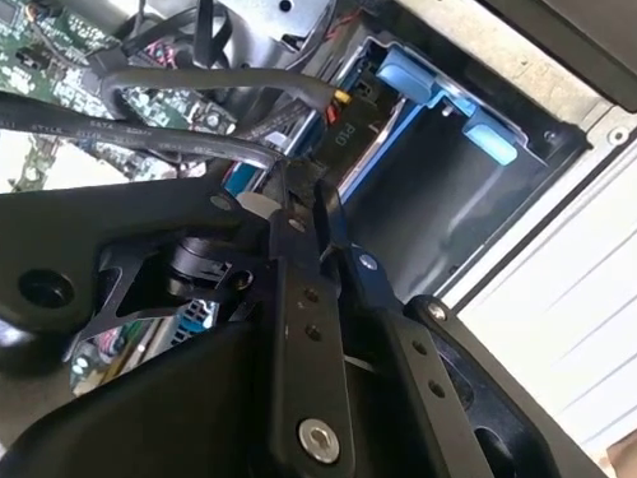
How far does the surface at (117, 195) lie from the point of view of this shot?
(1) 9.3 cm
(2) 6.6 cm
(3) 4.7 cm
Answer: (1) 9.3 cm
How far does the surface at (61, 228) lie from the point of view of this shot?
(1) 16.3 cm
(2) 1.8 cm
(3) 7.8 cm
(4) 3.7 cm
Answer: (3) 7.8 cm
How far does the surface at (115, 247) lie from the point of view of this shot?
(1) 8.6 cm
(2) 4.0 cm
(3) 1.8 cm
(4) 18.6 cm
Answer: (1) 8.6 cm
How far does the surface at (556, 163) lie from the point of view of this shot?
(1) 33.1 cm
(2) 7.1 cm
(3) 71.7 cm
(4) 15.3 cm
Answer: (4) 15.3 cm
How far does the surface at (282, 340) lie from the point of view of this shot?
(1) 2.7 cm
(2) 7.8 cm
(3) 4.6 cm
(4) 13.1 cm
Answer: (2) 7.8 cm
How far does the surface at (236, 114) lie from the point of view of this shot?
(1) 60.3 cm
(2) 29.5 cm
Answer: (2) 29.5 cm
